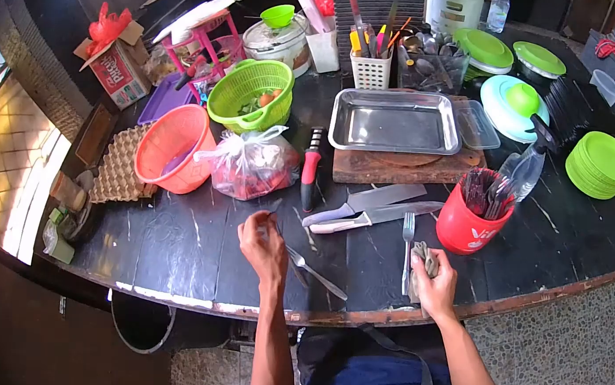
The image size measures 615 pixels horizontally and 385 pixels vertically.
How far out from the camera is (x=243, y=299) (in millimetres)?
548

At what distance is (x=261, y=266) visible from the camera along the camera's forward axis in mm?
446

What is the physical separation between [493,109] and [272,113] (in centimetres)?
59.9

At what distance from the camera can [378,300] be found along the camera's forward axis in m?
0.49

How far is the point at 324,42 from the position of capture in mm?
730

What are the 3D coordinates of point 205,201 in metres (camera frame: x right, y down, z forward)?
(-0.280, 0.025, 0.700)

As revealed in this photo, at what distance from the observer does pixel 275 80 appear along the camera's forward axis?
0.79 meters

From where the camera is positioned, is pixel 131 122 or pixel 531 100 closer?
pixel 531 100

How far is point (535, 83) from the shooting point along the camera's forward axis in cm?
62.0

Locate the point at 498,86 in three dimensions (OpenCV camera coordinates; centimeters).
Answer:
(53.4, -31.3, 58.9)

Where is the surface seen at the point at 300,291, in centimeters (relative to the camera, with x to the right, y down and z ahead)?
(-1.8, 20.3, 53.2)

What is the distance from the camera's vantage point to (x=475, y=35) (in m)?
0.66

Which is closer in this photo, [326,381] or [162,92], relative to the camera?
[326,381]

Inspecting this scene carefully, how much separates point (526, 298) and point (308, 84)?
890mm

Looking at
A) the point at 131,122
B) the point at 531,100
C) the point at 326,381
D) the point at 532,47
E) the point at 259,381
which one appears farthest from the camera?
the point at 131,122

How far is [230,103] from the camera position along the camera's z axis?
777 mm

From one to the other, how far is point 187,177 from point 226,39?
51.0 centimetres

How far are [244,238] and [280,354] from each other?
0.701 ft

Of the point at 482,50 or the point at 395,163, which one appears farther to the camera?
the point at 482,50

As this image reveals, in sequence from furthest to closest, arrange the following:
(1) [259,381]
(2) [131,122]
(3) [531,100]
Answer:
1. (2) [131,122]
2. (3) [531,100]
3. (1) [259,381]

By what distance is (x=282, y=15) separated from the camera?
732 mm

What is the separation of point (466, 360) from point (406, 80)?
70.9cm

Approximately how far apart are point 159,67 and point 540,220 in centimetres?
154.5
